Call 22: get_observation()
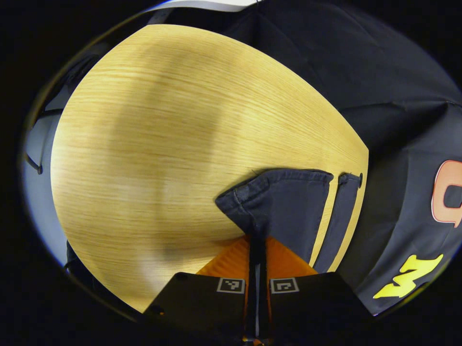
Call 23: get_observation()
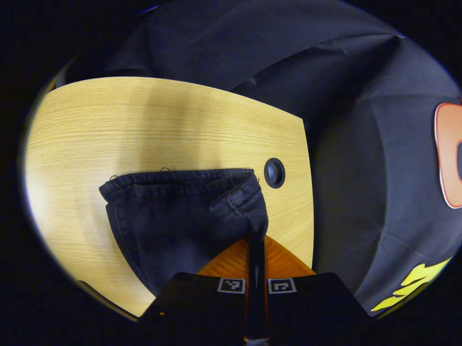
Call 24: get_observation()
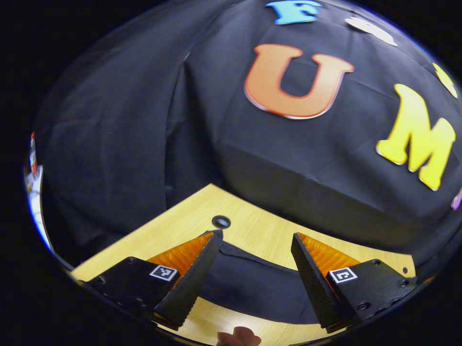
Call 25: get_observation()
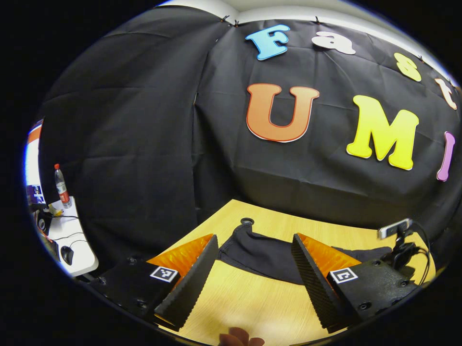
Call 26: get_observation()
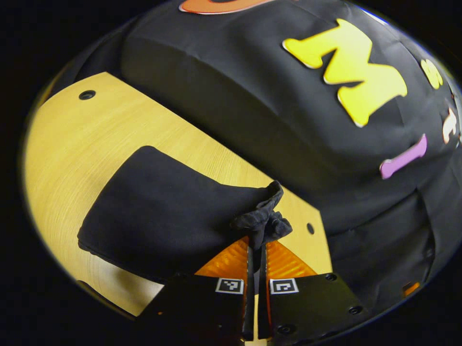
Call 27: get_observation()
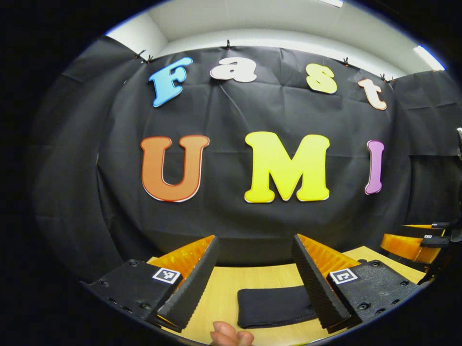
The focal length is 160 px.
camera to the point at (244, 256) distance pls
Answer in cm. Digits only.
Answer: 54.9
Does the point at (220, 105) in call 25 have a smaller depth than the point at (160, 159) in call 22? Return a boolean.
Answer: false
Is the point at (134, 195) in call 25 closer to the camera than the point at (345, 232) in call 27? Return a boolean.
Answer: false
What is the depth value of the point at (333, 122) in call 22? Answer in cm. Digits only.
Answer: 21.9
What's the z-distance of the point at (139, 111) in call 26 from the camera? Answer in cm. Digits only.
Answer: 33.1
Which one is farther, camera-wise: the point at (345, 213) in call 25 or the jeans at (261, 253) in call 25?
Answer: point at (345, 213) in call 25
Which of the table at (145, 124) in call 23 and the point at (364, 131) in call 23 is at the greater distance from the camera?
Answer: point at (364, 131) in call 23
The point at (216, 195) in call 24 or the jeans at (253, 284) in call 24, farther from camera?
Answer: point at (216, 195) in call 24
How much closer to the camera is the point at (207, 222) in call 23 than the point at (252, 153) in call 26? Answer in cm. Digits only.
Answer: 29.6
